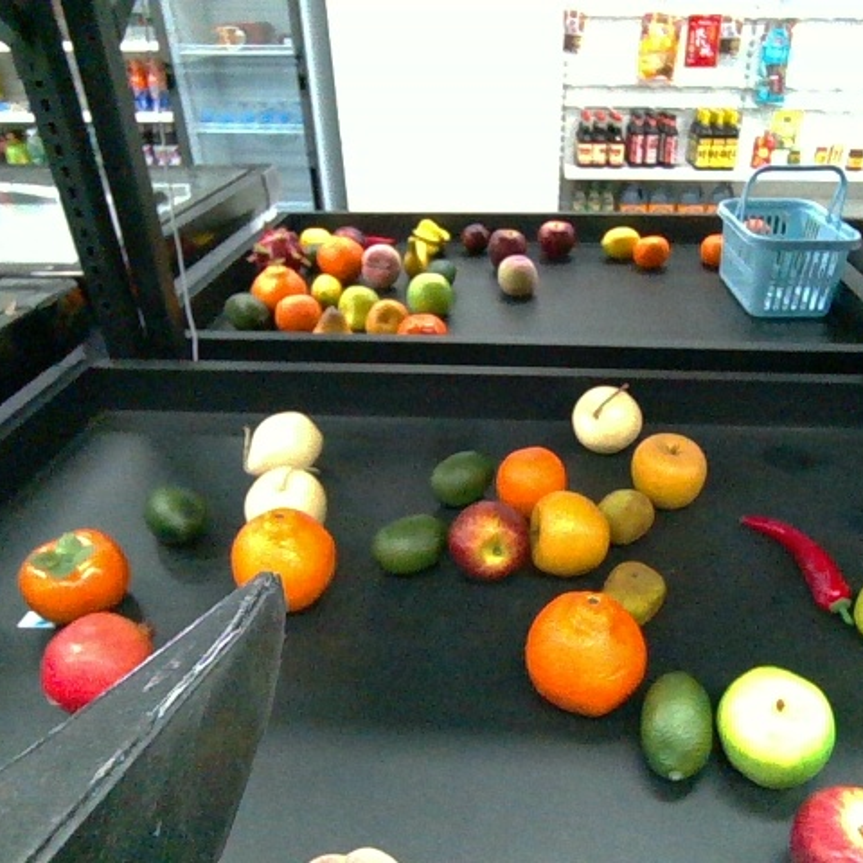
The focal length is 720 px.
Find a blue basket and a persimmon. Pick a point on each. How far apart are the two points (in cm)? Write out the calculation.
Blue basket: pixel (786, 258), depth ~ 130.2 cm
Persimmon: pixel (72, 572), depth ~ 64.0 cm
Difference in the image plane ~ 100.5 cm
Depth difference = 130.2 - 64.0 = 66.2 cm
Distance = sqrt(difference in the image plane**2 + depth difference**2) = sqrt(100.5**2 + 66.2**2) = 120.3 cm
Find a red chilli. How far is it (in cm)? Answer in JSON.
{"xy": [799, 556], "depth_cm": 73.8}
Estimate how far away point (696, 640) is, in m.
0.660
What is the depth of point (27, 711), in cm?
59.1
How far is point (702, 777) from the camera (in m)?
0.543
